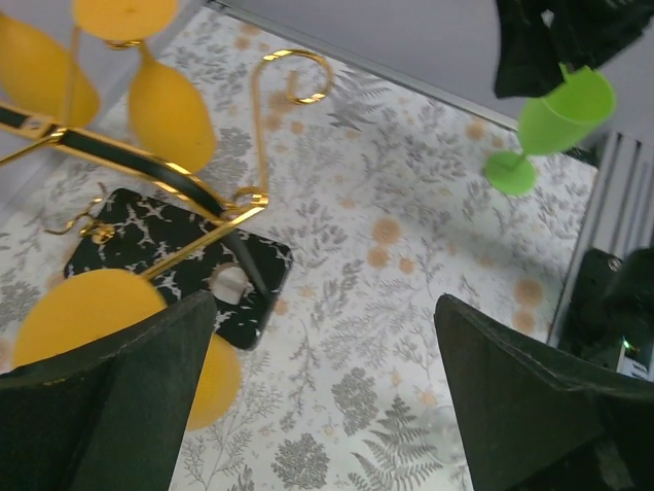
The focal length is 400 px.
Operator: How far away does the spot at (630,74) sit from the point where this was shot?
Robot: 21.2 inches
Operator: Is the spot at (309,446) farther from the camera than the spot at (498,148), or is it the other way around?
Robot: the spot at (498,148)
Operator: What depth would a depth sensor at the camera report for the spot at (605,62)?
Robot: 10.8 inches
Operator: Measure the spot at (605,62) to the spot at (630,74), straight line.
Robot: 14.3 inches
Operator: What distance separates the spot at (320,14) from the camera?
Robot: 27.0 inches
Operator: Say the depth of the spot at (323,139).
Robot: 23.7 inches
